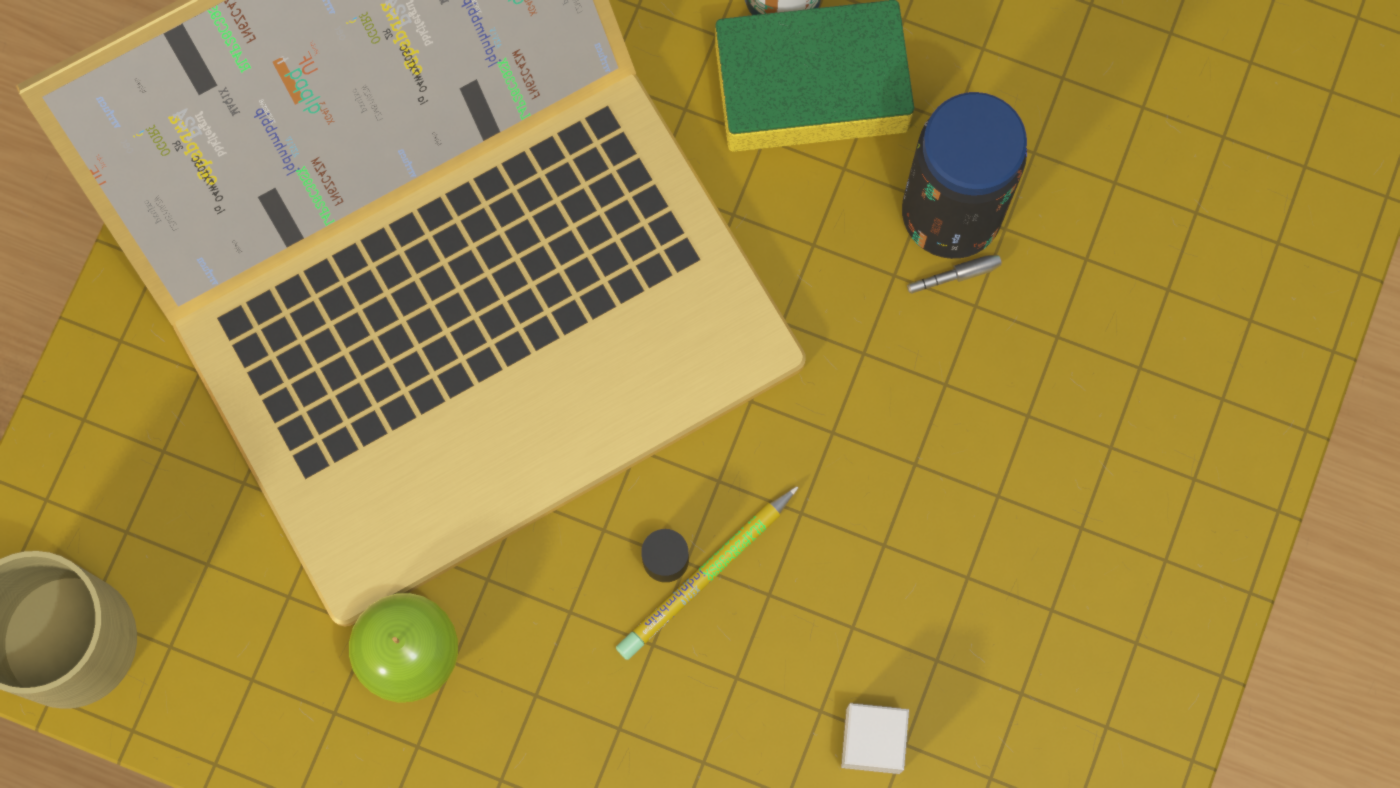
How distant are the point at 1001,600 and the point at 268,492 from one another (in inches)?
16.77

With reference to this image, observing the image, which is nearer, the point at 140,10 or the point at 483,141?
the point at 483,141

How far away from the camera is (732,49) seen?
137.6cm

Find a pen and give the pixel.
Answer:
[703, 576]

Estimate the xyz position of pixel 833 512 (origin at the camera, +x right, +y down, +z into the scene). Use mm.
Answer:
(77, 69, 1350)

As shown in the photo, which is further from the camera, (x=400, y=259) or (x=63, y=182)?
(x=63, y=182)

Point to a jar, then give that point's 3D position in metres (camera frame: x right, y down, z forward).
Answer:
(964, 175), at (0.143, -0.118, 1.259)

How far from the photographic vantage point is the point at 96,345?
1.38m

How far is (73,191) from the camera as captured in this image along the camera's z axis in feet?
6.82

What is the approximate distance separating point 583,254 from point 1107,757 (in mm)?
419

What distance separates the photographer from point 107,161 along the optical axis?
1272mm

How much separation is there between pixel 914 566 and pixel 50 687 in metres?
0.48

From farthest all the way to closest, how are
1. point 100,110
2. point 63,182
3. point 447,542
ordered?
point 63,182, point 447,542, point 100,110

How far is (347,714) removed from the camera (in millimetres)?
1325

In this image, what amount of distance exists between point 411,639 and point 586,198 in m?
0.28

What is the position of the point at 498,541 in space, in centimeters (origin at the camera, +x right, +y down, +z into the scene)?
(-11.6, 8.5, 134.3)

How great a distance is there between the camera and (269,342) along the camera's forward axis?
136.1cm

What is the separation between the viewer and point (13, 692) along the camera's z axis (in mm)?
1247

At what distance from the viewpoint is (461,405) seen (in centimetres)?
135.3
